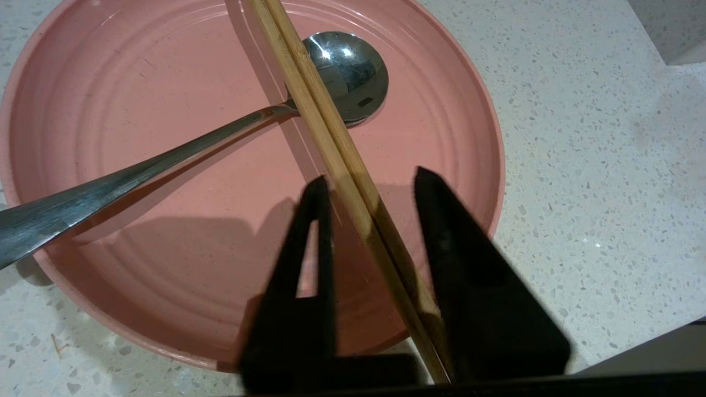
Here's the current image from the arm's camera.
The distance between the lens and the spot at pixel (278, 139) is 16 centimeters.
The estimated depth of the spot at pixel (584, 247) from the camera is 20 centimeters.
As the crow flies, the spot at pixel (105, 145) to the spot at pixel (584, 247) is 24 centimeters.
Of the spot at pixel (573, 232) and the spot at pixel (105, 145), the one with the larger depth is the spot at pixel (573, 232).
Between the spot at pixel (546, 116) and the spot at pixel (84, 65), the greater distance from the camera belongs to the spot at pixel (546, 116).
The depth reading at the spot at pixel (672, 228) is 22 centimeters.
